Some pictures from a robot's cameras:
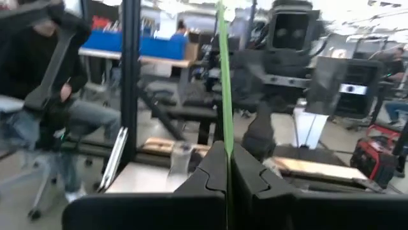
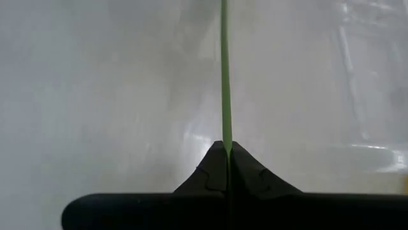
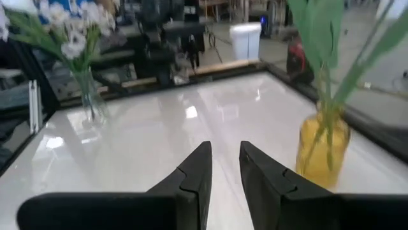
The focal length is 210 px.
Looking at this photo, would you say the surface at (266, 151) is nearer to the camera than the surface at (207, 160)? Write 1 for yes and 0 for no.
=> 0
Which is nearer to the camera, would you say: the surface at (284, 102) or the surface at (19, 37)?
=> surface at (19, 37)
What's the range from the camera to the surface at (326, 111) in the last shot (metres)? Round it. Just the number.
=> 0.3
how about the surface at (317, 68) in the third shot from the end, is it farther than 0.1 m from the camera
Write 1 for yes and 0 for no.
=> 1
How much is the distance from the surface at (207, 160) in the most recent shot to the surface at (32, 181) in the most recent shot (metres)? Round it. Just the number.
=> 0.5
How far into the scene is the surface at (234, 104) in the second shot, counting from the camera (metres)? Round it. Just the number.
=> 0.2
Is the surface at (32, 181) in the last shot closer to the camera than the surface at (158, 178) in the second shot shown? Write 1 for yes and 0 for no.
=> 0
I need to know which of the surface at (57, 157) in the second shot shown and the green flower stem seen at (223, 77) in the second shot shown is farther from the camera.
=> green flower stem seen at (223, 77) in the second shot shown
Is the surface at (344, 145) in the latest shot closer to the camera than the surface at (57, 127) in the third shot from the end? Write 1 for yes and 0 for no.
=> 1
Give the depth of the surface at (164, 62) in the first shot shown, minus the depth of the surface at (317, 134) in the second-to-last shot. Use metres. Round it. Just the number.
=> 1.8
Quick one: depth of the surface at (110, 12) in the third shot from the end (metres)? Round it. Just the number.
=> 2.3
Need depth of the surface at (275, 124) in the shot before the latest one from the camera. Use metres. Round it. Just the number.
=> 0.2
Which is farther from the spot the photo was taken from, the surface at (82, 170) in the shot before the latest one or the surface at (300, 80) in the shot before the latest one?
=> surface at (300, 80) in the shot before the latest one
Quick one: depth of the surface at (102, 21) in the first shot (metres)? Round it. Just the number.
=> 2.1
